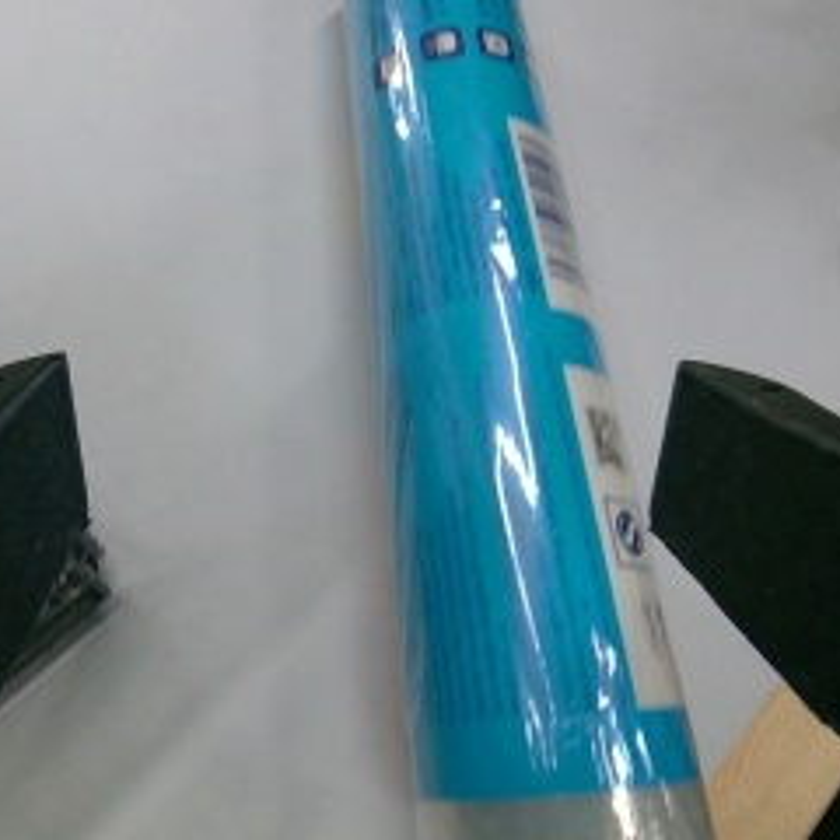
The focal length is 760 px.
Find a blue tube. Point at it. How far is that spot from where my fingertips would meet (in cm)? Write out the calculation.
Where the fingertips would meet: pixel (352, 387), depth ≈ 10.8 cm
Blue tube: pixel (544, 684), depth ≈ 15.5 cm
Forward = object depth − fingertip depth = 15.5 − 10.8 = 4.7 cm
Right of the fingertips ≈ 4.1 cm
Down from the fingertips ≈ 5.8 cm
Distance = √(forward² + right² + down²) = √(4.7² + 4.1² + 5.8²) = 8.5 cm
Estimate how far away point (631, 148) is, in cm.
27.8
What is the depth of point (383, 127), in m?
0.216
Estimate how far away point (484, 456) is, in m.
0.171
